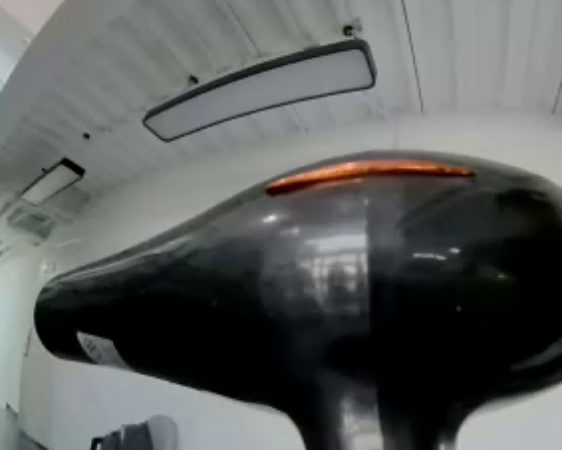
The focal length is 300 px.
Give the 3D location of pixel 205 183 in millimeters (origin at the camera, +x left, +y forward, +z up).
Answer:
(554, 2402, 311)

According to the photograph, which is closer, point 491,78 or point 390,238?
point 390,238

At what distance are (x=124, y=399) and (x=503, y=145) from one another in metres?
2.83

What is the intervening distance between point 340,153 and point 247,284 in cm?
183.5

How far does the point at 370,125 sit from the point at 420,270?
1935 millimetres

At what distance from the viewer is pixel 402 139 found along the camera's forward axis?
1652 mm

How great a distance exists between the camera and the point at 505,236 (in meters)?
0.06

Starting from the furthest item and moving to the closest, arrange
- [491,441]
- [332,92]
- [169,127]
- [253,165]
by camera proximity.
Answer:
[253,165]
[169,127]
[332,92]
[491,441]

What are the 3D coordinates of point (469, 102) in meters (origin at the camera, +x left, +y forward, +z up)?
(-0.974, 1.494, 0.764)

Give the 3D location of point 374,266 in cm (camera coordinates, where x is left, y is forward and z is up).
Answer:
(-2.1, 6.8, -0.9)

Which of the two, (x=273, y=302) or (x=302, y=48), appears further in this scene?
(x=302, y=48)

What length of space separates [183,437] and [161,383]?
372 millimetres

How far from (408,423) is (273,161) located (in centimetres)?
210.2

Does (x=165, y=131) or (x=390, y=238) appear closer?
(x=390, y=238)

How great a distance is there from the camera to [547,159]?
1157 millimetres

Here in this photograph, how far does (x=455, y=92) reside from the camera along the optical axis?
148.0 cm

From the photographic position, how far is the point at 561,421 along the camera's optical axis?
587 millimetres

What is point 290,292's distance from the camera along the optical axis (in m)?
0.07

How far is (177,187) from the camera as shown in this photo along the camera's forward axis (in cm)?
260.7

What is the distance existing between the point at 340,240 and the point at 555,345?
65mm

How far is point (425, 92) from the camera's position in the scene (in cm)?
155.7

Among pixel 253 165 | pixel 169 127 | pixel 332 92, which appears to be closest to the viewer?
pixel 332 92

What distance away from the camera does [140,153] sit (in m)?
2.72
